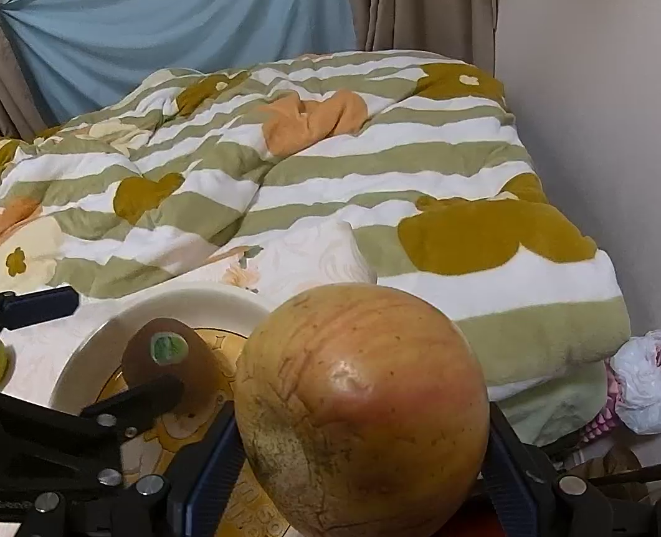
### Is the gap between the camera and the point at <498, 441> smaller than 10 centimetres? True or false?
true

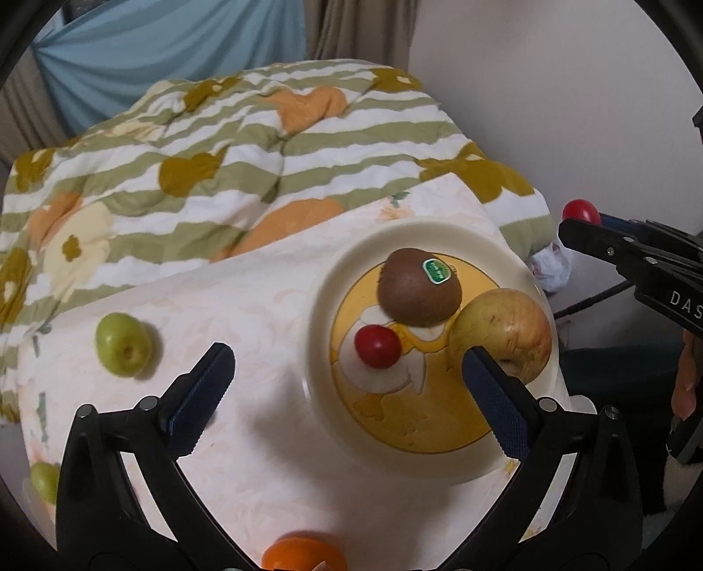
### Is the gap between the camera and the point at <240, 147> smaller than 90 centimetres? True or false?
true

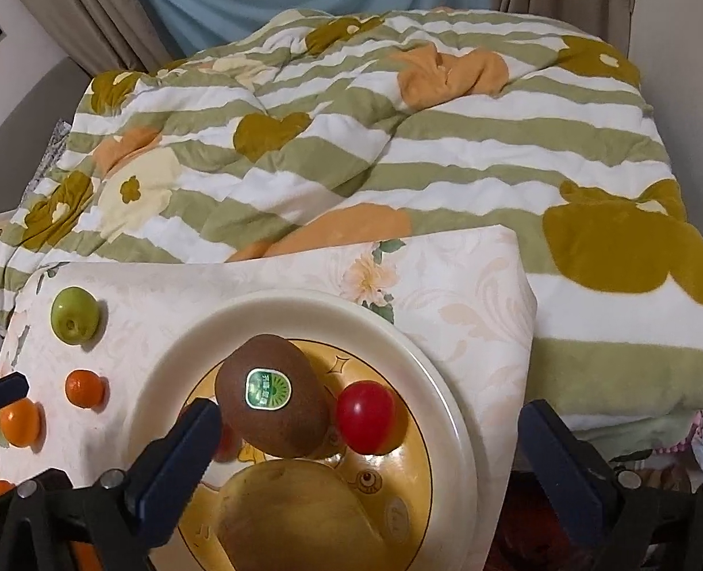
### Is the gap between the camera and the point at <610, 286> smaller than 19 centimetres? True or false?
false

